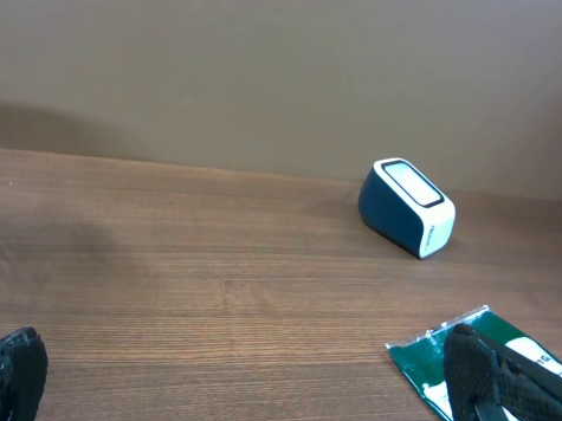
The point at (247,357) and the point at (62,130): which is further from the camera?
[1] the point at (247,357)
[2] the point at (62,130)
[2] the point at (62,130)
When you look at this picture and think about how far things are from the camera, which would you say is nearer, the point at (536,40) or the point at (64,234)?
[1] the point at (536,40)
[2] the point at (64,234)
[2] the point at (64,234)
please estimate depth for the point at (426,363)
[1] 68.8 cm
[2] 34.3 cm
[2] 34.3 cm
What's the depth of the point at (259,89) in this frame?
[1] 156.0 cm
[2] 58.3 cm
[3] 35.6 cm
[4] 95.4 cm
[2] 58.3 cm
